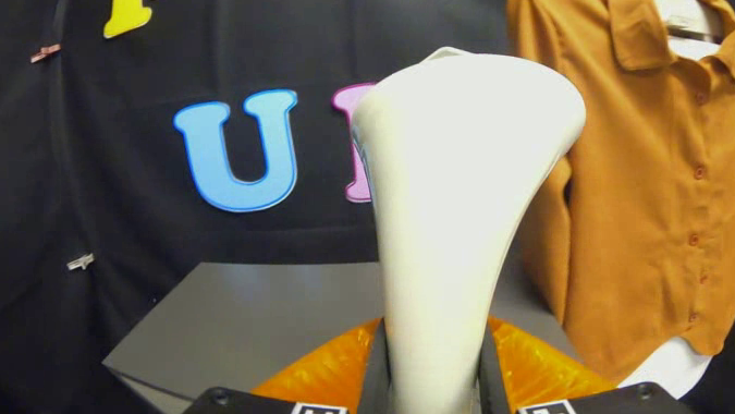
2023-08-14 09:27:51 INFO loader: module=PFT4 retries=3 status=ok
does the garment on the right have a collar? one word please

yes

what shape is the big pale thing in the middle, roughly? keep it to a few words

wide top, narrowing downward

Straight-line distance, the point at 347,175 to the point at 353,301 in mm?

469 millimetres

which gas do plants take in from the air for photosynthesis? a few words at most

carbon dioxide

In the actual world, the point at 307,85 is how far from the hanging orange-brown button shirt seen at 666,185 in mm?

751 millimetres

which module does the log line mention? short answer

PFT4

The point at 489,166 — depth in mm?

119 millimetres

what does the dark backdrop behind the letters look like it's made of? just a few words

black fabric

